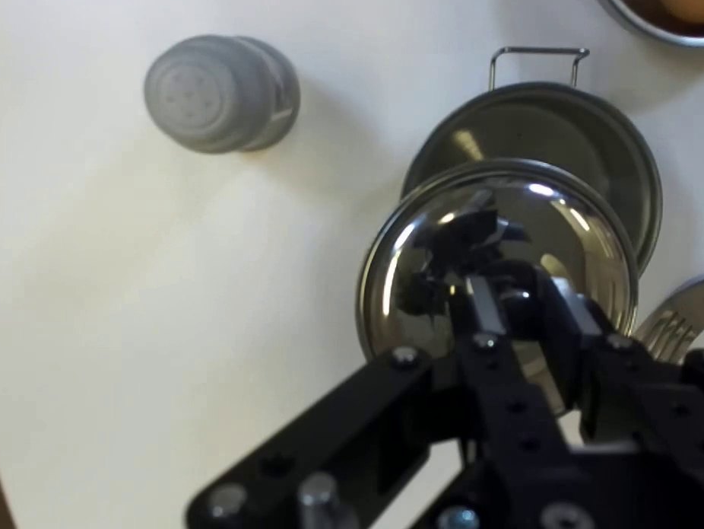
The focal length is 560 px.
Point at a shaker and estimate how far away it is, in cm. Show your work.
Position in the image: (222, 94)
Endpoints: (221, 36), (221, 153)
Apparent size = 153 − 36 = 117 px
Real size ≈ 3.6 cm
Depth = focal length × real size ÷ apparent size = 560 × 3.6 ÷ 117 = 17.2 cm
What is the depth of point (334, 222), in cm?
24.5
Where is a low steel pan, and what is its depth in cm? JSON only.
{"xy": [569, 125], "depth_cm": 22.1}
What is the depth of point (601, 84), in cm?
23.3
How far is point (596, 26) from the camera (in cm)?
22.7
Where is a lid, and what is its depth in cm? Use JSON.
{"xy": [517, 209], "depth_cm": 18.5}
